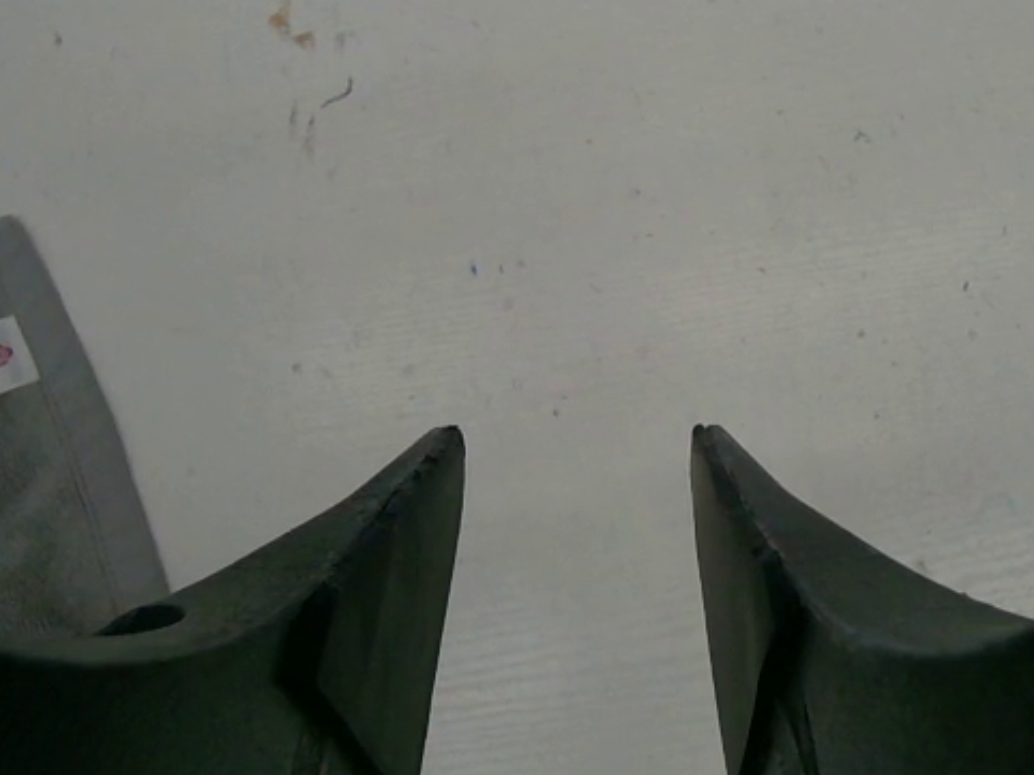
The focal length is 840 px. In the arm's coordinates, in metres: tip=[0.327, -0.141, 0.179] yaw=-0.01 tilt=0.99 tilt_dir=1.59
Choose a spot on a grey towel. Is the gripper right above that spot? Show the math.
Grey towel: at (37, 529)
Where the gripper would land: (620, 431)
Gap right in the picture ~ -0.214 m
Gap up in the picture ~ -0.036 m
Picture right, in the arm's axes = (cos(yaw), sin(yaw)) = (cos(-0.01), sin(-0.01)) = (1.000, -0.010)
Picture up, in the arm's axes = (-sin(yaw), cos(yaw)) = (0.010, 1.000)
Move = gap right * picture right + gap up * picture up = -0.214 * (1.000, -0.010) + (-0.036) * (0.010, 1.000) = (-0.214, -0.034) m
Goal = tip + move = (0.327, -0.141) + (-0.214, -0.034) = (0.113, -0.175) m
Length of the move = sqrt((-0.214)**2 + (-0.034)**2) = 0.217 m
Lined up (within 0.02 m)? 0.217 >= 0.02, so no
